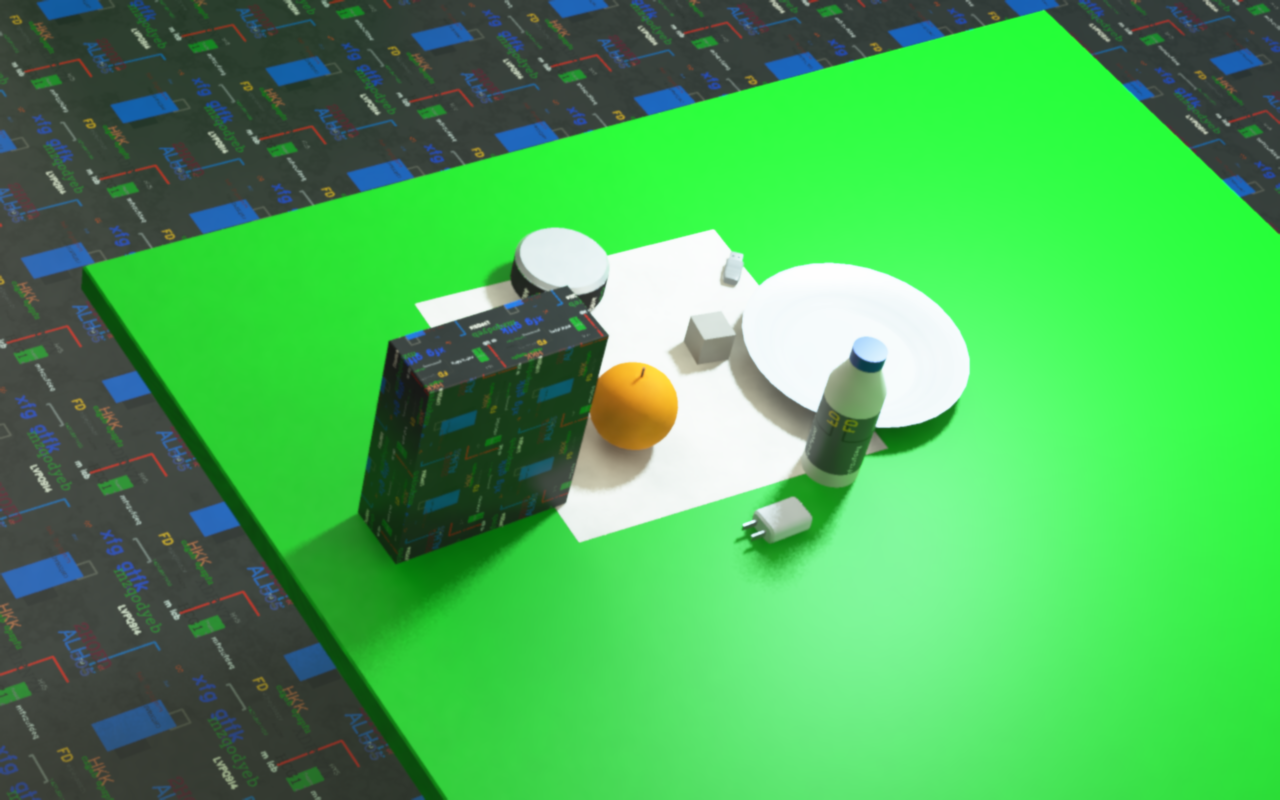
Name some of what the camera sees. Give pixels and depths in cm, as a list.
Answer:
- block [709,337]: 238.0 cm
- box [480,422]: 209.8 cm

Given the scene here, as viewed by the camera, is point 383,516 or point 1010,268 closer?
point 383,516

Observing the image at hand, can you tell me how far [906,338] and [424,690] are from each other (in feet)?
2.038

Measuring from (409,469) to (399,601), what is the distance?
114mm

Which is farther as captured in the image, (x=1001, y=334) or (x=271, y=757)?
(x=271, y=757)

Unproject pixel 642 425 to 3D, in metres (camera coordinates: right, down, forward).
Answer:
(0.002, 0.021, 2.263)

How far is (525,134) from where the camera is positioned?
3930 millimetres

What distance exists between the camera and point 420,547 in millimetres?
2170

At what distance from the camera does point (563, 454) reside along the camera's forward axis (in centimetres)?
219.6

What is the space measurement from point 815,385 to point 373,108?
164.4 centimetres

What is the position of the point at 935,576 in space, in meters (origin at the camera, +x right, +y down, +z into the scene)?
(0.245, 0.146, 2.273)

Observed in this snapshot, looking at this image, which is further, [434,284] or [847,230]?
[847,230]

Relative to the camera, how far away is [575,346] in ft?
6.891

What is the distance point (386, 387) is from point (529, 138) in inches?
73.68

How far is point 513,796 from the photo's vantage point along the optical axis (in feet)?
6.659

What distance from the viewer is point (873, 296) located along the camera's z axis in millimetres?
2488

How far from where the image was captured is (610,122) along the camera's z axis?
3.987 meters

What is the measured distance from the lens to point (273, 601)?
322.9cm
